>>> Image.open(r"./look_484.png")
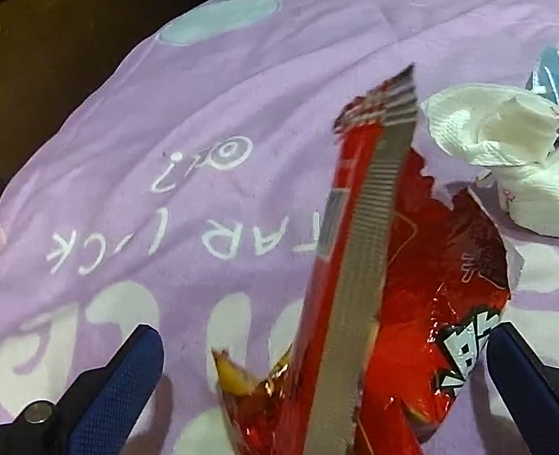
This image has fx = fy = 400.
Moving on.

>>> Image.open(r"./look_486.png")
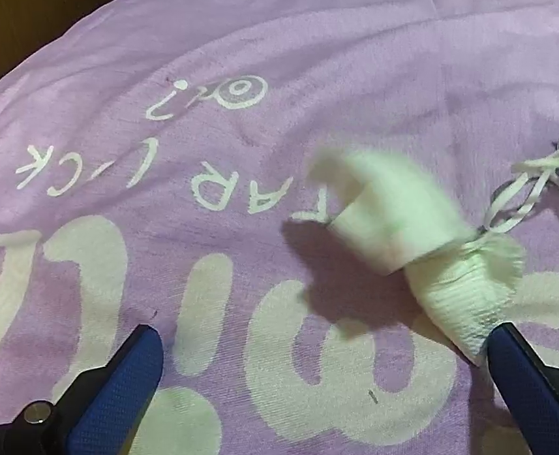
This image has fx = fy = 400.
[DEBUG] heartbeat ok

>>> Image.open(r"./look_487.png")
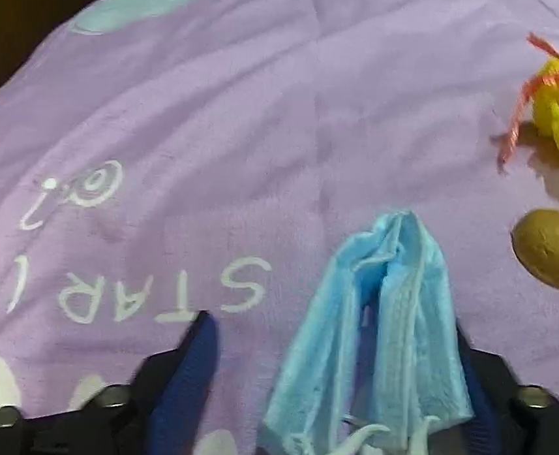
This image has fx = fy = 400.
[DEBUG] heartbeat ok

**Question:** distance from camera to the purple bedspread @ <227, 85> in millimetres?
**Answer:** Estimated at 211 millimeters.

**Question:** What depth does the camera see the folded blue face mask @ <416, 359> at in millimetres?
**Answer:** Roughly 93 millimeters from the viewpoint.

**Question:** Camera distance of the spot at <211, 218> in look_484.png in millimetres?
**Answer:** That's 185 millimeters.

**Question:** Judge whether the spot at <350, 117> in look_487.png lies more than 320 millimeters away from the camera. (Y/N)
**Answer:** N

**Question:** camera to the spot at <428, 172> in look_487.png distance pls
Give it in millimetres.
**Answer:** Roughly 157 millimeters from the viewpoint.

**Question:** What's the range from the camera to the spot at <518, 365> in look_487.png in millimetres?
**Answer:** The camera is 103 millimeters from the spot at <518, 365> in look_487.png.

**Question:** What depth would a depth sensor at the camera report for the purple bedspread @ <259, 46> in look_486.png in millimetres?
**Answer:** About 210 millimeters from the camera.

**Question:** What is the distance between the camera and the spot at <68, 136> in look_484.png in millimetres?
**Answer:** Looks like 298 millimeters.

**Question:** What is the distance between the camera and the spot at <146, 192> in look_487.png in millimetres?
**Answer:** Somewhere near 166 millimeters.

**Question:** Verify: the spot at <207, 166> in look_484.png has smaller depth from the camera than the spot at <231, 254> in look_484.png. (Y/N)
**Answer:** N

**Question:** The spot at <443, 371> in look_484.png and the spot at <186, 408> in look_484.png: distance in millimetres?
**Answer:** Around 85 millimeters.

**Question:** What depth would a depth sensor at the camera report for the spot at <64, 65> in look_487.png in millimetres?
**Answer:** Maybe 284 millimeters.

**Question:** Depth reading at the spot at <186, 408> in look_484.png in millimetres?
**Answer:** Roughly 125 millimeters.

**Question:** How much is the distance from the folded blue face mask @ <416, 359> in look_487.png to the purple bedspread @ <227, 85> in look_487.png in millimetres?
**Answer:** Roughly 175 millimeters.

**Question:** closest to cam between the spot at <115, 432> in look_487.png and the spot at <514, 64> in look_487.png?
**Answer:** The spot at <115, 432> in look_487.png is nearer the lens.

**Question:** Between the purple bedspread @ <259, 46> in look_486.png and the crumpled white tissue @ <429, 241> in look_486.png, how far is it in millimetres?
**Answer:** They're about 166 millimeters apart.

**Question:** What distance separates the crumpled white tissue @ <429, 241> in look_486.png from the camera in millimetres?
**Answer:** It's about 91 millimeters away.

